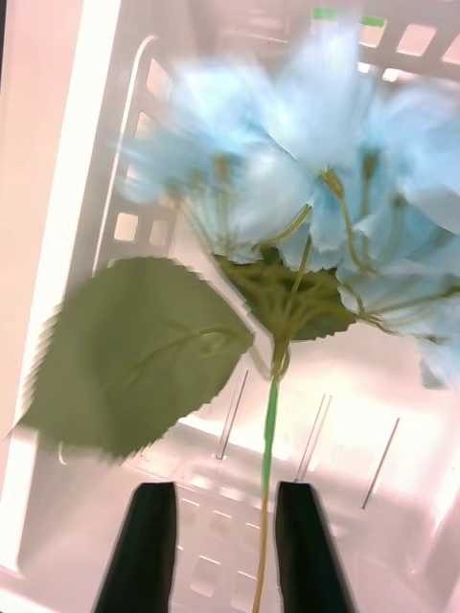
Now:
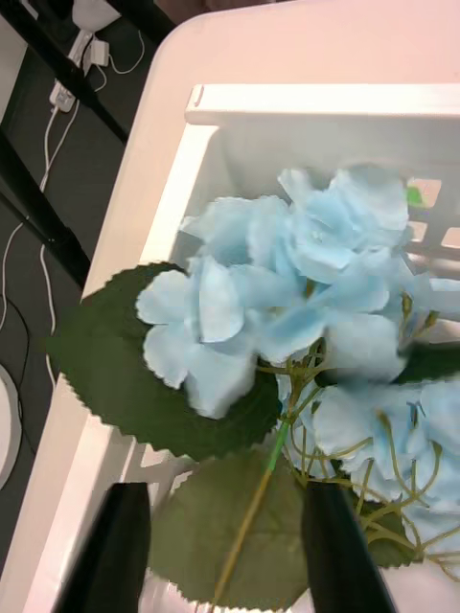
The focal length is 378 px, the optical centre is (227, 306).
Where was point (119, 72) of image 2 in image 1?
out of view
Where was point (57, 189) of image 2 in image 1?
out of view
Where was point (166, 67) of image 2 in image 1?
out of view
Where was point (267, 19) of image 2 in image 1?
out of view
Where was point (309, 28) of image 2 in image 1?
out of view
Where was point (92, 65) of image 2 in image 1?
out of view
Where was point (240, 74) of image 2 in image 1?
out of view
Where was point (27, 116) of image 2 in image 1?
out of view
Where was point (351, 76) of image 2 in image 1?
out of view
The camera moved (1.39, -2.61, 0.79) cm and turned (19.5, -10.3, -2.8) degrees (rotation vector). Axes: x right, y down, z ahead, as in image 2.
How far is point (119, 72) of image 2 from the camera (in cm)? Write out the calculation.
Match in image 1: out of view, so can't triangulate
Estimated depth: about 148.1 cm
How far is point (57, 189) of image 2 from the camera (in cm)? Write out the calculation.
Match in image 1: out of view, so can't triangulate
Estimated depth: about 149.8 cm
